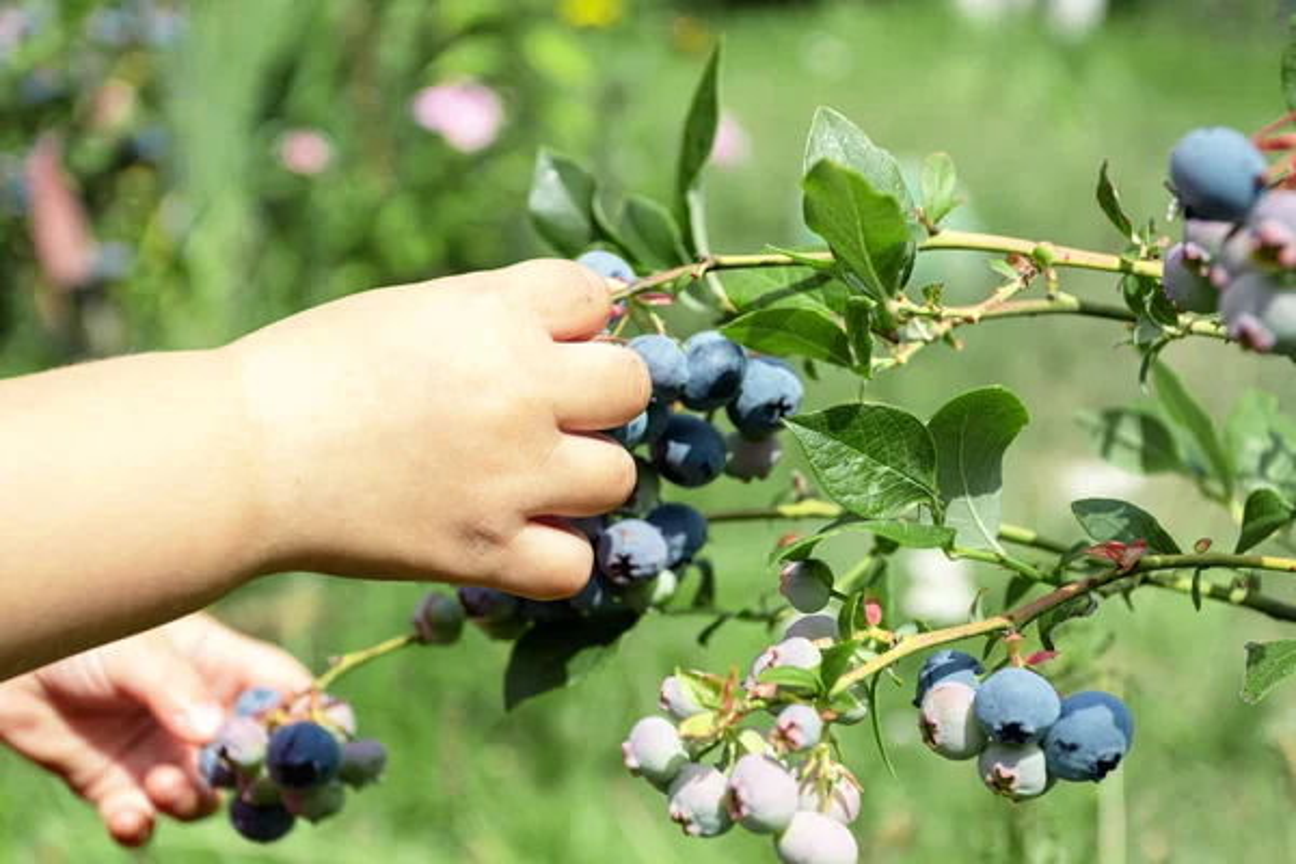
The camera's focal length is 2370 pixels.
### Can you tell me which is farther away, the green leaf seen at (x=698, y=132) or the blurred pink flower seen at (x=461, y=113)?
the blurred pink flower

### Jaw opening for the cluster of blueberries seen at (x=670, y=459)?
2 inches

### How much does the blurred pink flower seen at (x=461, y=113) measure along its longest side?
2 inches

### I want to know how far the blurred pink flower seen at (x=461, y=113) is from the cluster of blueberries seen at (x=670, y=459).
32 inches

